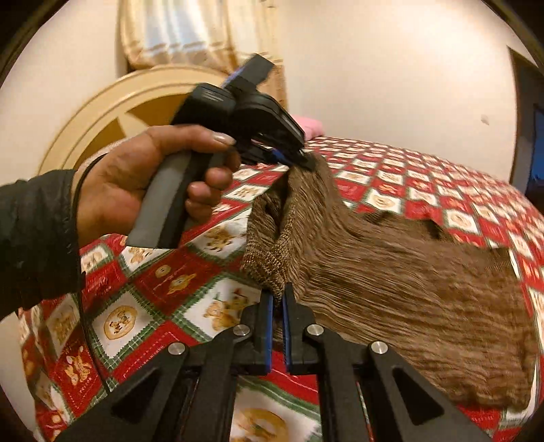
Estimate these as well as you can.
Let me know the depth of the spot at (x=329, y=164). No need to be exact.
58cm
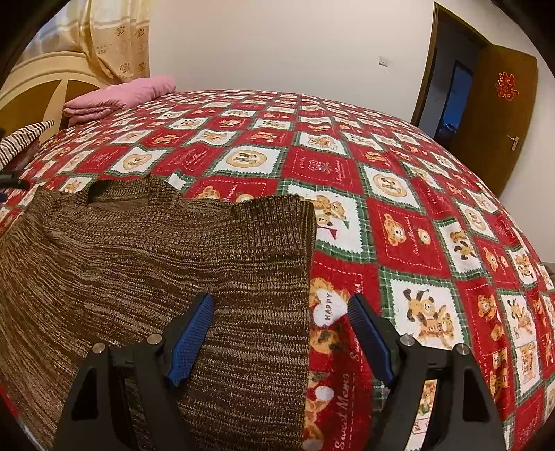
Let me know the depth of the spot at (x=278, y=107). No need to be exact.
50cm
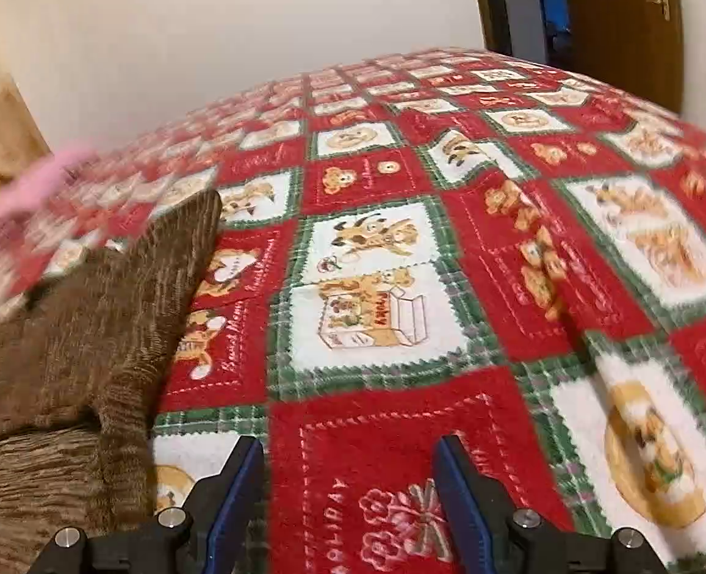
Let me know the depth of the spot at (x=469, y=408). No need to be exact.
14cm
